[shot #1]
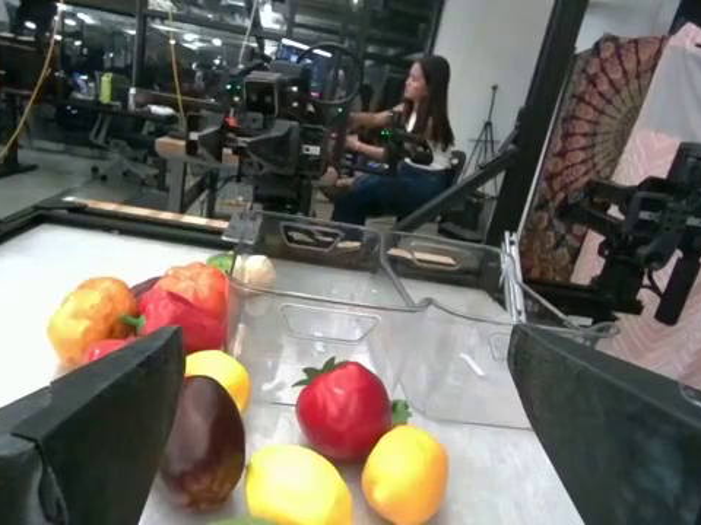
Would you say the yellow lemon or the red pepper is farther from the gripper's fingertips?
red pepper

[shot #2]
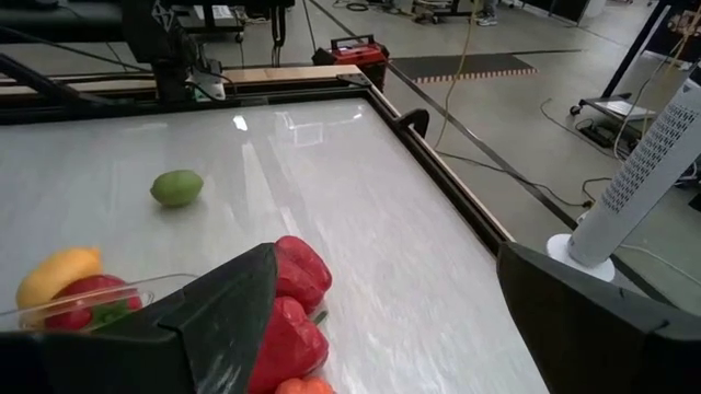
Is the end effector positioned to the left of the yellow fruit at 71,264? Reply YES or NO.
NO.

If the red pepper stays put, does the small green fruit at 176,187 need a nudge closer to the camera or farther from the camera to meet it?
closer

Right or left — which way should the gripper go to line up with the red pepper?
left

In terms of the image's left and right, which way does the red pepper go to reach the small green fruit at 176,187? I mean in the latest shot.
left

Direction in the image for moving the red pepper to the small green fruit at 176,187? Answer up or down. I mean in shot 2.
up

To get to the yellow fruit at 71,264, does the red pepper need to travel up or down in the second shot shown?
up

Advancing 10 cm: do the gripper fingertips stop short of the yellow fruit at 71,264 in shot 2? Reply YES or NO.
YES.

